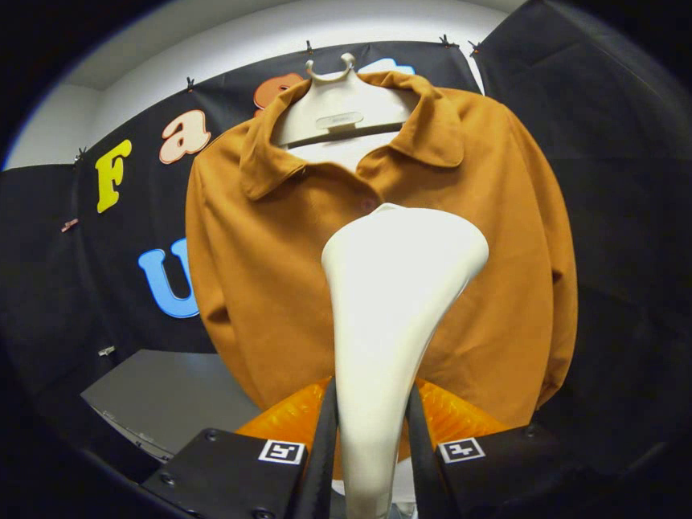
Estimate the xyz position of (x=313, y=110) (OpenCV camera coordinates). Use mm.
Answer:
(-42, -193, 252)

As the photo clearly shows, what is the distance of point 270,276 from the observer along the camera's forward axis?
0.871ft

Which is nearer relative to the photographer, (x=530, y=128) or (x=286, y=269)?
(x=286, y=269)

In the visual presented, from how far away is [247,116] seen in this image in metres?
0.753

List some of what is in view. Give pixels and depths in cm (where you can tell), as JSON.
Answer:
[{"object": "white hanger", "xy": [335, 111]}, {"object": "brown collared shirt", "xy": [271, 271], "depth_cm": 26.5}, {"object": "white garment steamer", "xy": [391, 288]}]

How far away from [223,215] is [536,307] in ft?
1.192

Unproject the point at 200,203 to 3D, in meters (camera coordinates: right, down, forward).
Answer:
(-0.177, -0.077, 0.277)

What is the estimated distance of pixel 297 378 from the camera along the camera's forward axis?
27.0 cm

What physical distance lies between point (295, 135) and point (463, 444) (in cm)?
31.3

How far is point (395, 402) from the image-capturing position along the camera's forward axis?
106 millimetres

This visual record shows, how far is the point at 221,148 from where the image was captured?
275 mm

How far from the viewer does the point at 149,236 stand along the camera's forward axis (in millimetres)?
817

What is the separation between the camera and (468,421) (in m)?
0.078

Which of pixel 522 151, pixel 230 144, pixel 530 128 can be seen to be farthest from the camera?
pixel 530 128

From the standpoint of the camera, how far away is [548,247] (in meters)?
0.224

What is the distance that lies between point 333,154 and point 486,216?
6.56 inches

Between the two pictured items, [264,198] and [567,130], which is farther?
[567,130]

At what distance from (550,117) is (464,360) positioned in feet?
2.595
